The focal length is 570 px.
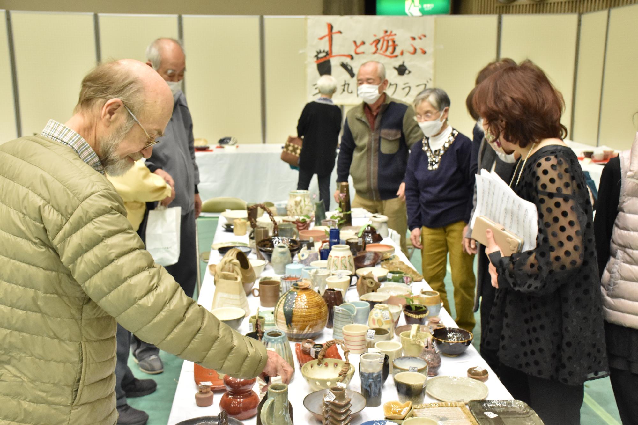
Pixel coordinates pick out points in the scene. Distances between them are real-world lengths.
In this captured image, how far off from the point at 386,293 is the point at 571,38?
19.4 feet

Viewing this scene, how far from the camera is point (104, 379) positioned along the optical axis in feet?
4.03

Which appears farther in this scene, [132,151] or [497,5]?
[497,5]

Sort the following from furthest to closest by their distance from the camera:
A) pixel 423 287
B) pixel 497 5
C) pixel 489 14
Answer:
pixel 497 5, pixel 489 14, pixel 423 287

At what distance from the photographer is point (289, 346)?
1.68 metres

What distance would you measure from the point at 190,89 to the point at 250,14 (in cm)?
296

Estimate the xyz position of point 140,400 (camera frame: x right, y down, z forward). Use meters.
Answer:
(-0.89, 0.93, 2.82)

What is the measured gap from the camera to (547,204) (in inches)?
65.0

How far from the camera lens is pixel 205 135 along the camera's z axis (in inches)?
277

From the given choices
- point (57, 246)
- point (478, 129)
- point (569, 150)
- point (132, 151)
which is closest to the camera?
point (57, 246)

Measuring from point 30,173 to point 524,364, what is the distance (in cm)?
149

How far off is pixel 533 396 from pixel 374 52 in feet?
18.2

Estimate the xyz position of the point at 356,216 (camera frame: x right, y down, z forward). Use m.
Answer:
(0.25, 0.03, 3.77)

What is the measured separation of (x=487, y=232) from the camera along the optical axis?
6.30ft

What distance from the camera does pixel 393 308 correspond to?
6.61 feet

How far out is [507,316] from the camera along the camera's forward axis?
6.06 ft

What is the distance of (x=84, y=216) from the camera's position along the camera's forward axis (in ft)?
3.44

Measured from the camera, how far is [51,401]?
44.9 inches

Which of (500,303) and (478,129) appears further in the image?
(478,129)

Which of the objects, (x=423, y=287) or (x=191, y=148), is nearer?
(x=423, y=287)

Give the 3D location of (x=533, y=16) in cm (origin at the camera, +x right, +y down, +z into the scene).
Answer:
(257, -236, 683)

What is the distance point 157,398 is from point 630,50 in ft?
18.6

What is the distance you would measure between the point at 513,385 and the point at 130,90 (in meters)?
1.59
